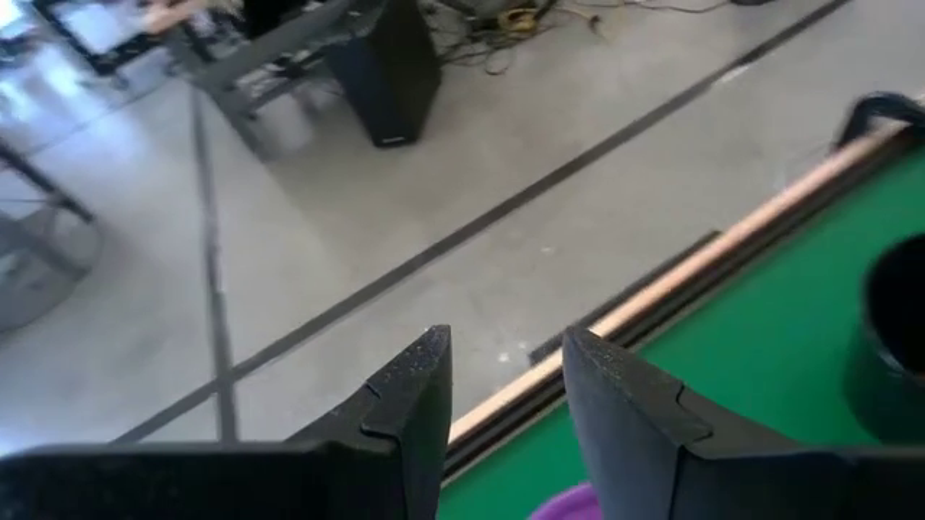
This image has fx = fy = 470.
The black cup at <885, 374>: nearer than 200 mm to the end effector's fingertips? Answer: no
